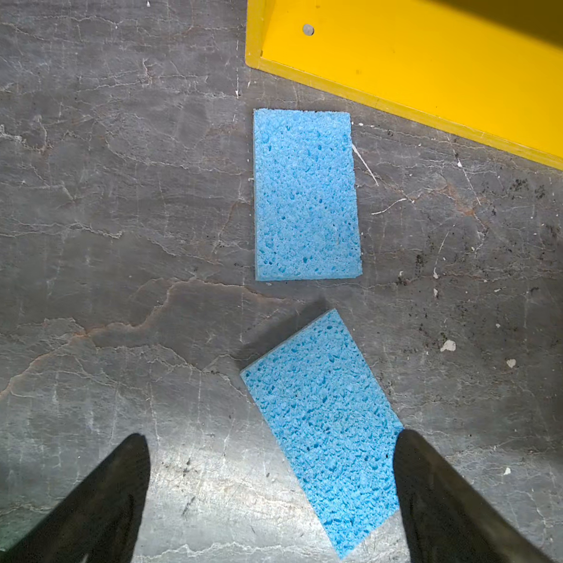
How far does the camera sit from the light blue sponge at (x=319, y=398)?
approximately 21.0cm

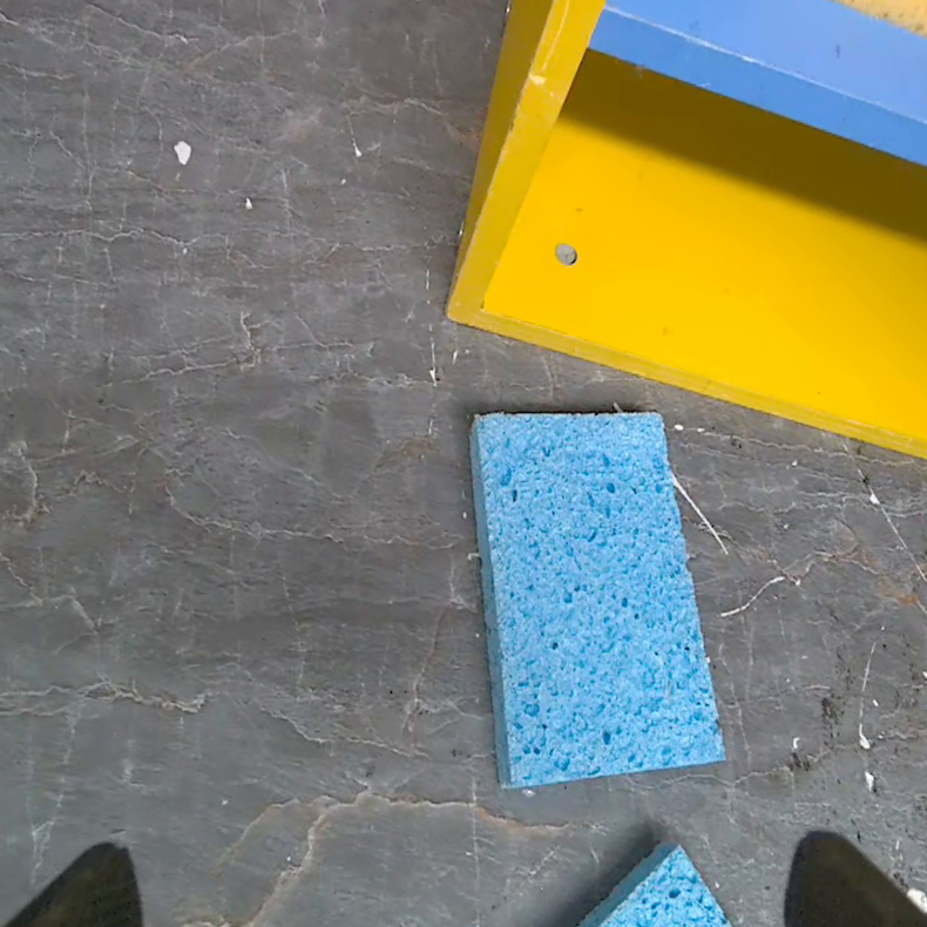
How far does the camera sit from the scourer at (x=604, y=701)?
approximately 26.2cm

